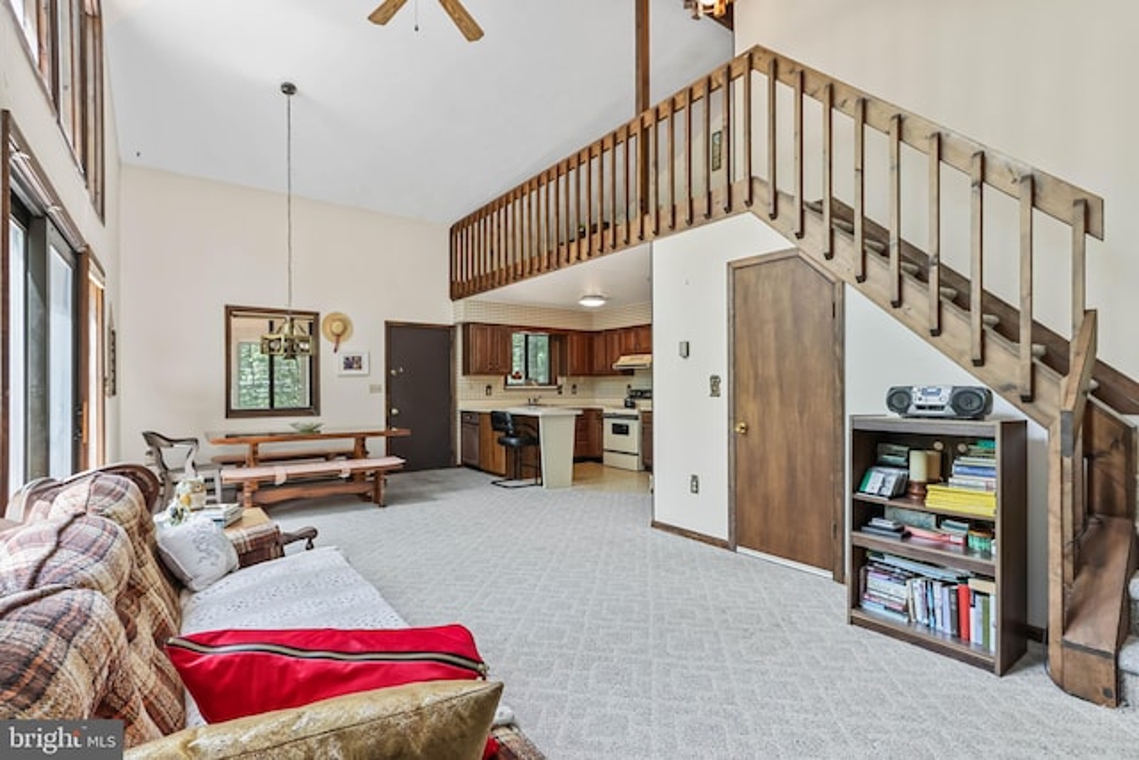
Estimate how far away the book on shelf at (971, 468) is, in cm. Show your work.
Endpoints: (951, 468), (995, 469)
Physical size ≈ 20.3 cm
Size in pixels = √((995 − 951)² + (469 − 468)²) = 44 px
Focal length ≈ 570 px
Depth = focal length × physical size ÷ size in pixels = 570 × 20.3 ÷ 44 = 263.0 cm
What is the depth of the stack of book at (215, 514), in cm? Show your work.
Endpoints: (193, 514), (242, 514)
Physical size ≈ 26.3 cm
Size in pixels = 242 − 193 = 49 px
Depth = focal length × physical size ÷ size in pixels = 570 × 26.3 ÷ 49 = 305.9 cm
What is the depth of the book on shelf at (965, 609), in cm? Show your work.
Endpoints: (964, 584), (965, 641)
Physical size ≈ 26.4 cm
Size in pixels = √((965 − 964)² + (641 − 584)²) = 57 px
Depth = focal length × physical size ÷ size in pixels = 570 × 26.4 ÷ 57 = 264.0 cm
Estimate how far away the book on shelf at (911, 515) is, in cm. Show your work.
Endpoints: (884, 513), (938, 522)
Physical size ≈ 27.3 cm
Size in pixels = √((938 − 884)² + (522 − 513)²) = 55 px
Depth = focal length × physical size ÷ size in pixels = 570 × 27.3 ÷ 55 = 282.9 cm
